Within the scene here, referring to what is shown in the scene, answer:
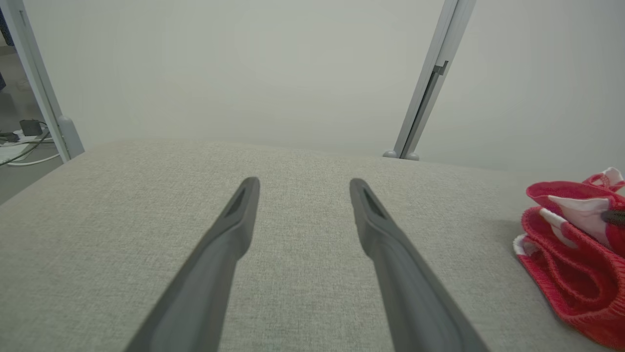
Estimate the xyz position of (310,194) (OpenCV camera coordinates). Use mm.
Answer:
(0, 32, 290)

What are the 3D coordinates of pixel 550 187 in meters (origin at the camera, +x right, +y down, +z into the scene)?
(0.250, 0.020, 0.238)

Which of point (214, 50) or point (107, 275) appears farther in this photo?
point (214, 50)

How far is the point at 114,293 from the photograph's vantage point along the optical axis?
170 mm

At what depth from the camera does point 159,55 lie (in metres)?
0.579

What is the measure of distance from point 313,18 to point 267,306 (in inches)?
22.45

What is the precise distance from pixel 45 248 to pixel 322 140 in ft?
1.930

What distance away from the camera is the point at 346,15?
531 millimetres

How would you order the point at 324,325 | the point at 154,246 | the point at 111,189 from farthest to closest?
the point at 111,189 → the point at 154,246 → the point at 324,325

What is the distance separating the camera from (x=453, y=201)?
0.309 meters

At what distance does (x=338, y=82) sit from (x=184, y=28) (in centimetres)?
38.6

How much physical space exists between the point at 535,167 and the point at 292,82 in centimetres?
80.2

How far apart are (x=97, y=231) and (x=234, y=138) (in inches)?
19.76

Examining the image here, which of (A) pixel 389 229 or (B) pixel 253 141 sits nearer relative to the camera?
(A) pixel 389 229

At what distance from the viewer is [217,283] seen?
64 millimetres

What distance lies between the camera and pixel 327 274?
20.1cm

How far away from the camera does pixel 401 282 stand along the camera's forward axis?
2.48 inches

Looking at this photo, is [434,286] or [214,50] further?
[214,50]

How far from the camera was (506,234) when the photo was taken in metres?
0.264

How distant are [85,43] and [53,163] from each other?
2.075 ft

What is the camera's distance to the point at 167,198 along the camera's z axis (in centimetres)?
26.0

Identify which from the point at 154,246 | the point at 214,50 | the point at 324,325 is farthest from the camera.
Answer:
the point at 214,50

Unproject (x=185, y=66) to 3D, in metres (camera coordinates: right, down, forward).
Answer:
(-0.316, -0.256, 0.592)
